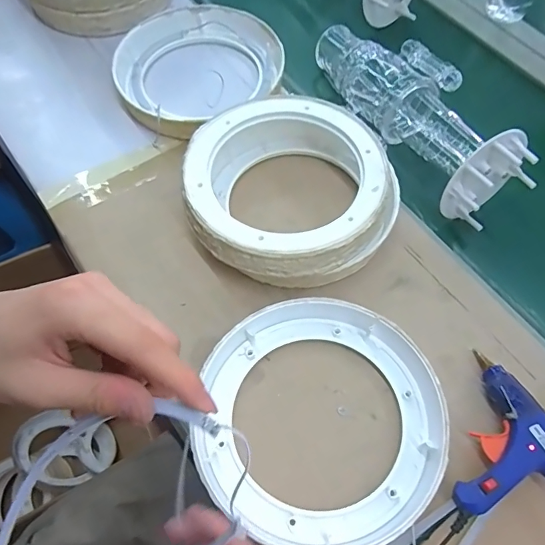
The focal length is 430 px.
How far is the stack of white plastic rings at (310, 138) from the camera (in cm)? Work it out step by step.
Endpoints: (182, 191), (400, 192)
True span ≈ 23.1 cm
Span in pixels = √((400 - 182)² + (192 - 191)²) = 218 px
Distance = focal length · true span / span in pixels = 430 · 23.1 / 218 = 45.6 cm
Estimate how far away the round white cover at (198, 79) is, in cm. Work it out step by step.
Endpoints: (123, 104), (271, 28)
True span ≈ 21.8 cm
Span in pixels = √((271 - 123)² + (104 - 28)²) = 166 px
Distance = focal length · true span / span in pixels = 430 · 21.8 / 166 = 56.5 cm
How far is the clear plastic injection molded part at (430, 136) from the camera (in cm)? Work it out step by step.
Endpoints: (319, 38), (482, 226)
True span ≈ 29.3 cm
Span in pixels = √((482 - 319)² + (226 - 38)²) = 249 px
Distance = focal length · true span / span in pixels = 430 · 29.3 / 249 = 50.6 cm
